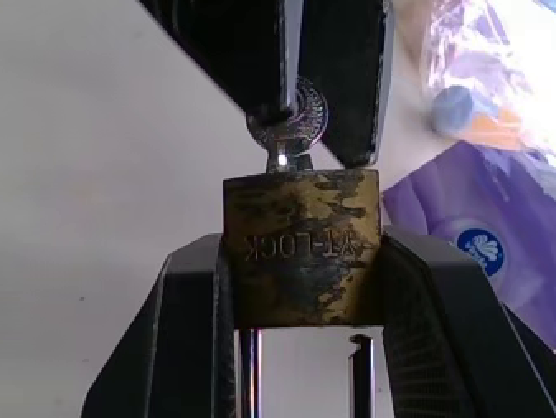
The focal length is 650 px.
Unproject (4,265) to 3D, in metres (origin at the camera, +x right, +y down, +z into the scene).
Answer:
(-0.087, 0.018, 0.201)

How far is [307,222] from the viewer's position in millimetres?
95

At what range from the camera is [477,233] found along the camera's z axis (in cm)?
33.2

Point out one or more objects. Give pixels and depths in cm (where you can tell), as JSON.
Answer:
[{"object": "silvery shackle", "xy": [304, 417]}, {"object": "padlock", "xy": [301, 248], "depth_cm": 9.5}, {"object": "small silvery key", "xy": [287, 124], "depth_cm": 10.3}]

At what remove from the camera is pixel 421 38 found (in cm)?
48.3

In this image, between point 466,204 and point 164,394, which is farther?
point 466,204

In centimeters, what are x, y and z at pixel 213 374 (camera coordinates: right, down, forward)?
(-0.7, 1.7, 6.7)

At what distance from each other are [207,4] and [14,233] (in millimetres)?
144

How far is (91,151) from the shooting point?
25.0cm

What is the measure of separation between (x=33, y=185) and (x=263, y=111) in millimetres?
147

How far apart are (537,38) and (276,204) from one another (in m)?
0.49

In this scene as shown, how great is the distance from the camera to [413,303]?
0.261 feet

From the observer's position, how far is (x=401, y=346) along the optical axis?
85mm

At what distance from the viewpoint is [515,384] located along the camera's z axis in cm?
6.5

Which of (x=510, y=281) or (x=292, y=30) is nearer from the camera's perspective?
(x=292, y=30)

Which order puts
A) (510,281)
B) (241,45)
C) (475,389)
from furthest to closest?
(510,281) → (241,45) → (475,389)

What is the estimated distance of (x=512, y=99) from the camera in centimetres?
48.3
